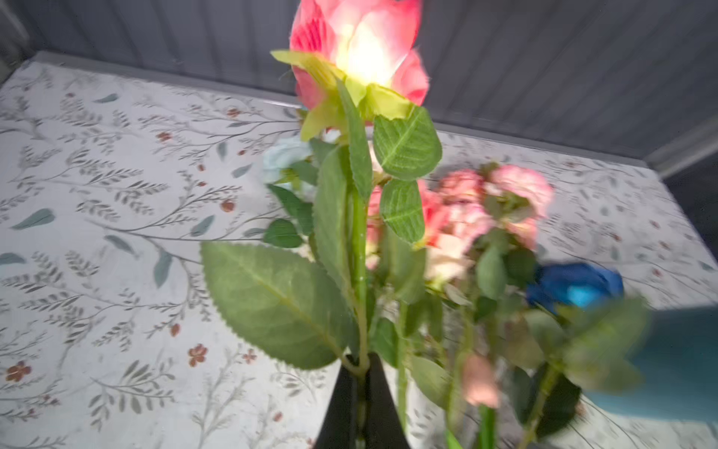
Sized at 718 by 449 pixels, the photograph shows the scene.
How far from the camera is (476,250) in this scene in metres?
0.278

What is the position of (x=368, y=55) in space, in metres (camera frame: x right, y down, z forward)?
(0.005, -0.073, 0.116)

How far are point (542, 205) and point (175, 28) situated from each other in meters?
0.520

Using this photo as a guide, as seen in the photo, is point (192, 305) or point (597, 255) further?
point (597, 255)

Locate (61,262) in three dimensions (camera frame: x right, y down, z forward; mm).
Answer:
(-287, 34, 242)

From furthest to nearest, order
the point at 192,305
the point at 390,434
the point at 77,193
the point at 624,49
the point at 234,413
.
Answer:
the point at 624,49, the point at 77,193, the point at 192,305, the point at 234,413, the point at 390,434

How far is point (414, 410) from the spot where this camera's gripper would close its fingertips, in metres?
0.205

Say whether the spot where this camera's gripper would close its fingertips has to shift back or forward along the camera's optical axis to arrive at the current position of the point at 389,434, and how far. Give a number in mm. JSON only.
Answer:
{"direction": "back", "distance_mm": 35}

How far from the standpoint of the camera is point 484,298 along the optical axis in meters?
0.272

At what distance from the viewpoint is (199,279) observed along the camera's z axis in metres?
0.261

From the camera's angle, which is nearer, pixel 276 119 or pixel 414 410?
pixel 414 410

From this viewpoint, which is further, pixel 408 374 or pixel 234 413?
pixel 408 374

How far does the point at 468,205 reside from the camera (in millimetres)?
294

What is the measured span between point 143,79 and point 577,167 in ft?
2.464

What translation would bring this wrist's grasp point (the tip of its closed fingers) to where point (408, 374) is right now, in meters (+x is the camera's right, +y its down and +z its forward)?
(0.051, 0.095, 0.164)

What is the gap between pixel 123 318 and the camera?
0.233 m

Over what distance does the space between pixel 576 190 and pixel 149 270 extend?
65.0 cm

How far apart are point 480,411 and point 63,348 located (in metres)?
0.372

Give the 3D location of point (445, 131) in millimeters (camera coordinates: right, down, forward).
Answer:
(156, -155, 451)

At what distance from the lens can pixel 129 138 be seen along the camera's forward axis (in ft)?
1.029

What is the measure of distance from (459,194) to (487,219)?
4.6cm

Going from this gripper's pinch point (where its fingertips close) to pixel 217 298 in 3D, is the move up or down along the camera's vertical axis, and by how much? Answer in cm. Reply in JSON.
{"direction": "up", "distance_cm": 3.2}

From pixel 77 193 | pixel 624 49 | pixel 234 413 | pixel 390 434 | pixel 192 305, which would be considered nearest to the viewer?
pixel 390 434

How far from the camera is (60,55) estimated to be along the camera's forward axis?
1.143 feet

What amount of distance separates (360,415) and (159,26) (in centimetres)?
49.2

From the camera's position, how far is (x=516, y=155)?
462mm

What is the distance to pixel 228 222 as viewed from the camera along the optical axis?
29.4 cm
